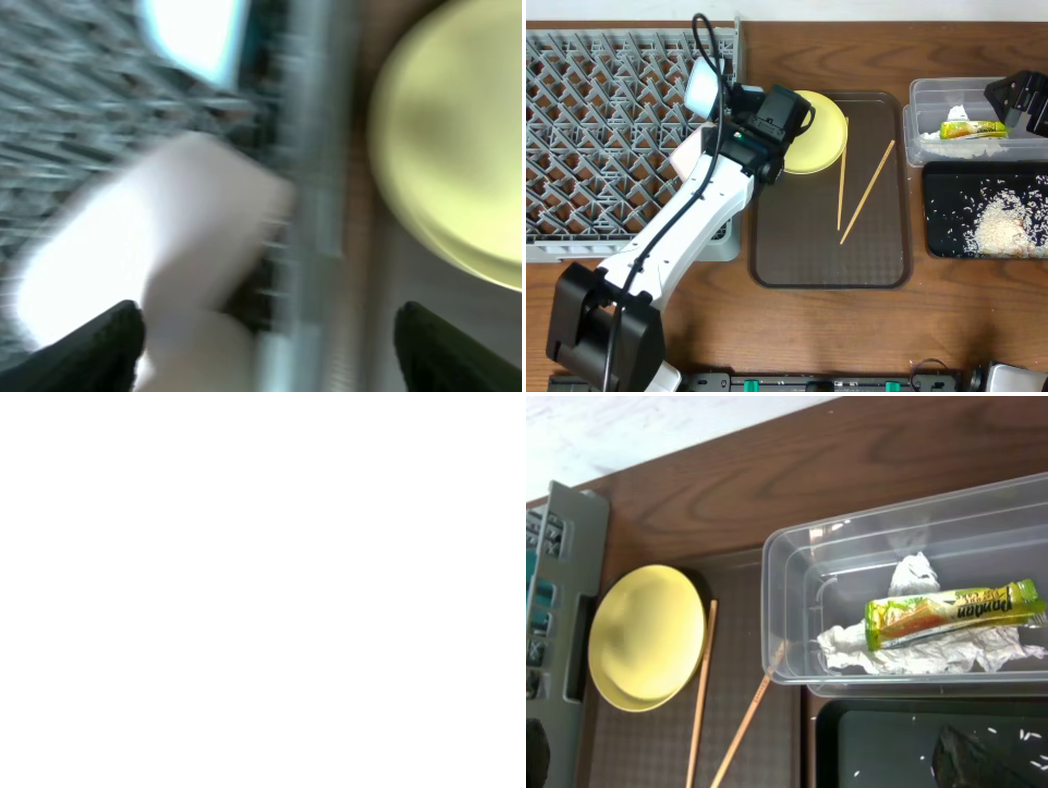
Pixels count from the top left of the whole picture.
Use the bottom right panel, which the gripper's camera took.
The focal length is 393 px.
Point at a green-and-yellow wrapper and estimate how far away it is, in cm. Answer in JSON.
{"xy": [950, 612], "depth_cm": 32.1}
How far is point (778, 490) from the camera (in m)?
0.470
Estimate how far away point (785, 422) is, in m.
0.491
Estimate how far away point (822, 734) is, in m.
0.373
